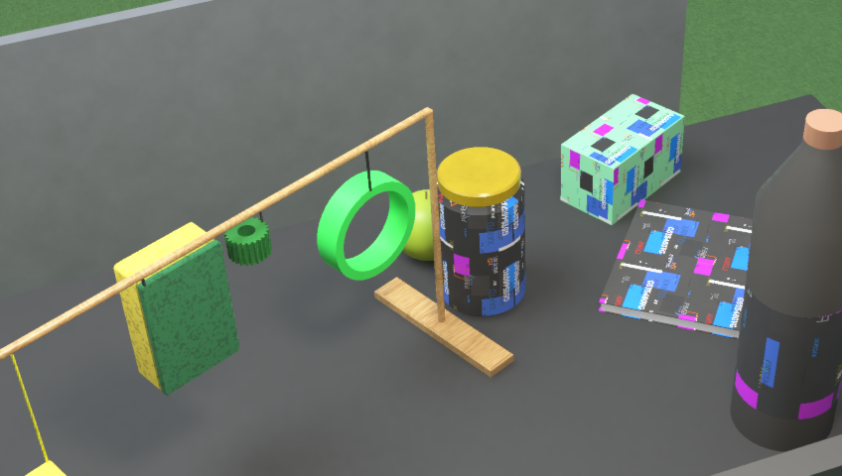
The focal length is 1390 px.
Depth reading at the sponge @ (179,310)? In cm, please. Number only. 107
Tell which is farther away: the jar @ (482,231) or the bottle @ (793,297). jar
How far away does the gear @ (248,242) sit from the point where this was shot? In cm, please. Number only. 107
